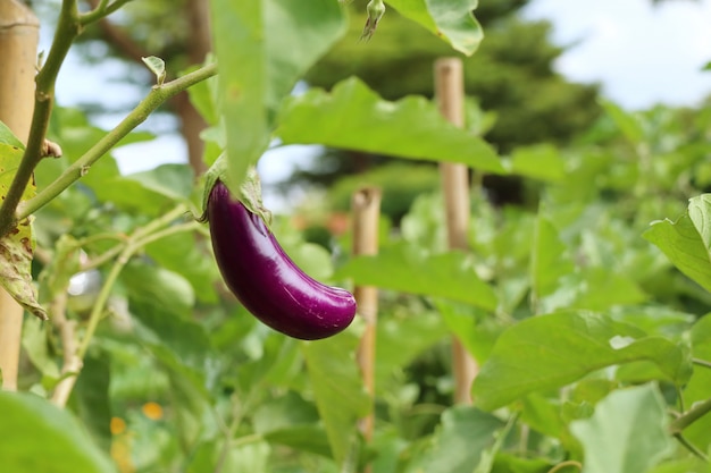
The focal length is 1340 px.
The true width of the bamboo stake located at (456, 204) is 0.028 meters.
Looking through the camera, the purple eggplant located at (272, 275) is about 0.810 meters away.
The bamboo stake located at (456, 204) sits 1.843 meters from the camera.
